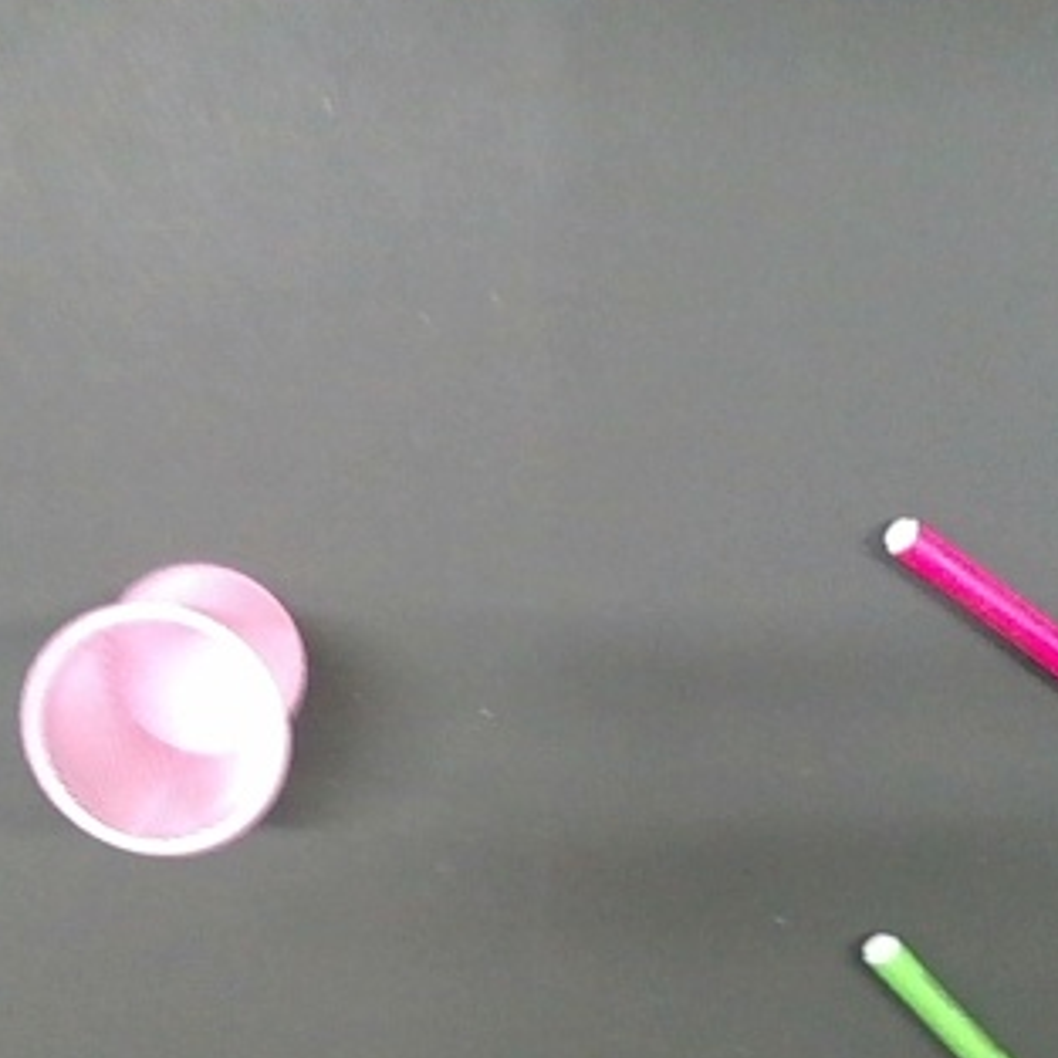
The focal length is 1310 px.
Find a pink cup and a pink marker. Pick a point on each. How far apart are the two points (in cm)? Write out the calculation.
Pink cup: pixel (157, 704), depth ≈ 54.2 cm
Pink marker: pixel (917, 545), depth ≈ 51.2 cm
Gap in the image plane ≈ 31.0 cm
Depth gap = 54.2 − 51.2 = 3.0 cm
Straight-line distance = √(gap in the image plane² + depth gap²) = √(31.0² + 3.0²) = 31.1 cm
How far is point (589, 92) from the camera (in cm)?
47.4
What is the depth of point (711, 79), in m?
0.471
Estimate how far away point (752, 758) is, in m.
0.546
